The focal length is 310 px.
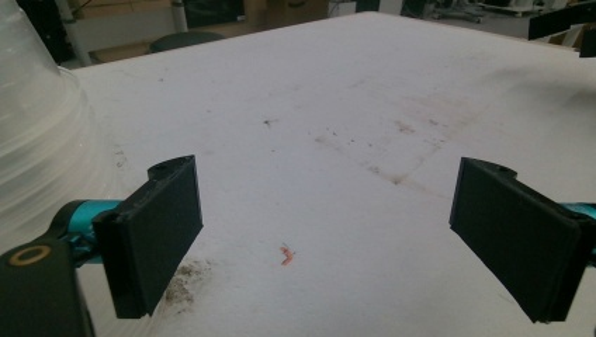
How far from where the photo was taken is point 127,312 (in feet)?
0.220

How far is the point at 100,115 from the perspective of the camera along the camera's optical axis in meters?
0.265

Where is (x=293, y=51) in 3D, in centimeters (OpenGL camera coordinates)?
(-0.7, 16.4, -42.4)

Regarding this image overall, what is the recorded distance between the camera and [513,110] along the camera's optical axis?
0.970 ft

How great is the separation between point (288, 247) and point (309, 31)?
45.4 cm

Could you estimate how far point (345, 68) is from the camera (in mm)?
377

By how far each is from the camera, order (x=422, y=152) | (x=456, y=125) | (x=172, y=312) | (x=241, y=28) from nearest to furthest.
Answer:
1. (x=172, y=312)
2. (x=422, y=152)
3. (x=456, y=125)
4. (x=241, y=28)

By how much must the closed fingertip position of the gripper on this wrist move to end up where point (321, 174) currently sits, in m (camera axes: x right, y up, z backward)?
(0.006, 0.003, -0.093)

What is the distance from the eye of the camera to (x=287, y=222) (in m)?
0.172

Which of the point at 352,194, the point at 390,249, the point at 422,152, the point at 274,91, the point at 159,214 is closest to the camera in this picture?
the point at 159,214

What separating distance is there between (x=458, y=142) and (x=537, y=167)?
5.5 centimetres

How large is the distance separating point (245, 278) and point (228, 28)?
2751 millimetres

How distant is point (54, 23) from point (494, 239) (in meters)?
2.655

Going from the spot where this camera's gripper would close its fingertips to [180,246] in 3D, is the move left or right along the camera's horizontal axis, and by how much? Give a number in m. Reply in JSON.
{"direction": "left", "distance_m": 0.042}

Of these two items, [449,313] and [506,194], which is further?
[449,313]

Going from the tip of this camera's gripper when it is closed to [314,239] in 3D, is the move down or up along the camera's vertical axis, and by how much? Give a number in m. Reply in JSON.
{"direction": "down", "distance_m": 0.030}

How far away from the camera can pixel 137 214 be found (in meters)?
0.066

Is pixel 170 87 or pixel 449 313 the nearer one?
pixel 449 313

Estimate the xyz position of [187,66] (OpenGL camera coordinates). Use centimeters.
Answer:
(-13.3, 12.3, -36.6)

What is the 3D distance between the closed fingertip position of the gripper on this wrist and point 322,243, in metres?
0.057

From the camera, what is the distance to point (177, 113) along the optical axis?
273 mm

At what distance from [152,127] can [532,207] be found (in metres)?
0.255

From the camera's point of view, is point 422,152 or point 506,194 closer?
point 506,194

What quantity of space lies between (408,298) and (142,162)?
0.187 m

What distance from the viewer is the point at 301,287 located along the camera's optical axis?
140mm

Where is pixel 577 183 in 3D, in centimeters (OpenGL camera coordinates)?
(19.1, -1.0, -20.7)

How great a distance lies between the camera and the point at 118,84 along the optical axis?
1.044ft
